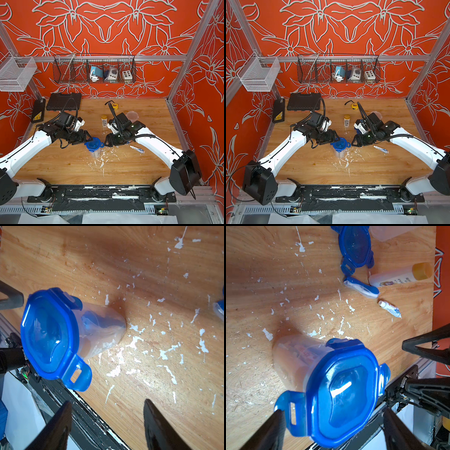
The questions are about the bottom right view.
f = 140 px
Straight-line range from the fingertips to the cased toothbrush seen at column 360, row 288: 26 centimetres.
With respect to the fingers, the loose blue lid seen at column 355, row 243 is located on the right.
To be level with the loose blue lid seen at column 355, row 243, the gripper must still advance 27 centimetres.
